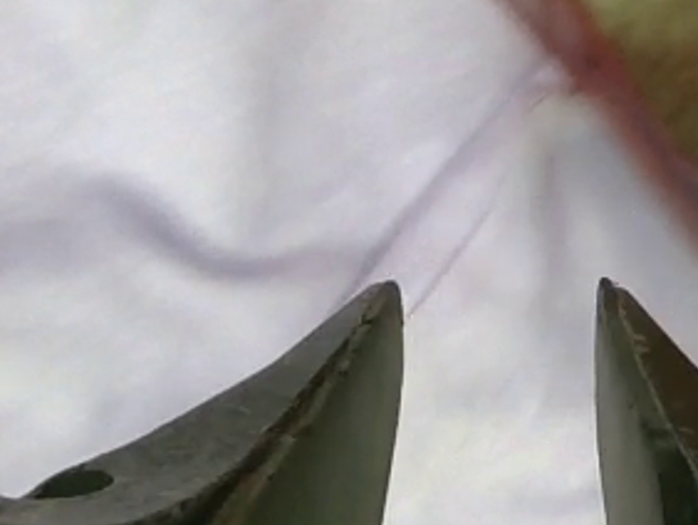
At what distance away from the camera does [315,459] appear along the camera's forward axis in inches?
3.88

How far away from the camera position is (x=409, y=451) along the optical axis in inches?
9.58

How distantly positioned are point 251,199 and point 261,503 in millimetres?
151

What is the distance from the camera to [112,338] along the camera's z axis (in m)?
0.252

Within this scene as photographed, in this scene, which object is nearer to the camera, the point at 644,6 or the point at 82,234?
the point at 644,6

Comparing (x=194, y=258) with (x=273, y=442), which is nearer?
(x=273, y=442)

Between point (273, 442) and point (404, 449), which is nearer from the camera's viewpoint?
point (273, 442)

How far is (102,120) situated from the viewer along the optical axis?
23.7cm

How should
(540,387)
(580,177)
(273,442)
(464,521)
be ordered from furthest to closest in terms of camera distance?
1. (464,521)
2. (540,387)
3. (580,177)
4. (273,442)

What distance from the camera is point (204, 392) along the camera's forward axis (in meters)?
0.243

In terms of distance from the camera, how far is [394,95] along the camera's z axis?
207mm

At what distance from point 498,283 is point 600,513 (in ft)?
0.231

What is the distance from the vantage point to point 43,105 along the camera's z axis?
9.48 inches

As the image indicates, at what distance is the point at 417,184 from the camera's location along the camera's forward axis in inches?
8.55

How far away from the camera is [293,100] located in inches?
8.37

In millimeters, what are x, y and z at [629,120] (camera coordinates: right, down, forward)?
(61, -31, 206)

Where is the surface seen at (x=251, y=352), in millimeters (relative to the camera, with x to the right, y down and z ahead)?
(-22, 21, 237)

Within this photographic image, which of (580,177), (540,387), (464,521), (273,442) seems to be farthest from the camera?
(464,521)

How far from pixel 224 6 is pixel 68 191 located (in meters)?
0.066

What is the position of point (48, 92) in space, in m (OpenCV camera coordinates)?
(-0.069, -0.040, 0.240)

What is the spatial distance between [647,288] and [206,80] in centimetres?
10.8

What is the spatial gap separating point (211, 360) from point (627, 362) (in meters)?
0.147

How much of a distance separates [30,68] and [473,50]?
0.105m
